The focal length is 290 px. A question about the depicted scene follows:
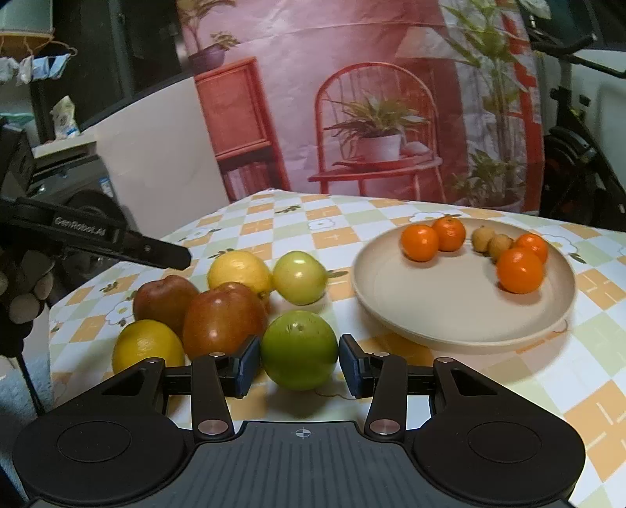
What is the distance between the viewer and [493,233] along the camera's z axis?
23.9 cm

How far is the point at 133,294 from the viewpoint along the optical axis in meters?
0.355

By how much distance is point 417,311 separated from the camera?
0.684 feet

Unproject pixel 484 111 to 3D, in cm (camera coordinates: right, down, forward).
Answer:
(64.2, -56.3, 74.8)

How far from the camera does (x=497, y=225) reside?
25.1 centimetres

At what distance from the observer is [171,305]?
217mm

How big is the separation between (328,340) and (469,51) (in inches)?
42.73

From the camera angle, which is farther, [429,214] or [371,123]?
[371,123]

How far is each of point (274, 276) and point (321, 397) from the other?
0.114 m

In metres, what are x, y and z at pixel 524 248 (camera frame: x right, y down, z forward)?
(0.180, -0.020, 0.183)

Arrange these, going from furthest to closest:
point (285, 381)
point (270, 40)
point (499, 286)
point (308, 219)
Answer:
point (270, 40), point (308, 219), point (499, 286), point (285, 381)

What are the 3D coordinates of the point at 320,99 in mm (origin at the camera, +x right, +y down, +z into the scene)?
(63, -527, 771)

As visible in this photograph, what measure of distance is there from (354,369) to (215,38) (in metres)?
0.984

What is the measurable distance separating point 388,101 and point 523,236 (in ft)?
2.502

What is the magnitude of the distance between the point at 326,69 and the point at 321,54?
54 millimetres

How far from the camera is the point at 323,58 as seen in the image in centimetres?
70.4

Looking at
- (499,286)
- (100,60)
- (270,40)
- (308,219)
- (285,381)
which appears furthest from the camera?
(100,60)

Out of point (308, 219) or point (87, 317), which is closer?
point (87, 317)

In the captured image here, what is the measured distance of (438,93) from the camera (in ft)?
2.422

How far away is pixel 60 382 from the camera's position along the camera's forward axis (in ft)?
0.704

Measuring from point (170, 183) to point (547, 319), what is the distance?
1.368 m

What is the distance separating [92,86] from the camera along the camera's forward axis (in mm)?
1012

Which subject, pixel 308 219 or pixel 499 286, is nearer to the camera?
pixel 499 286
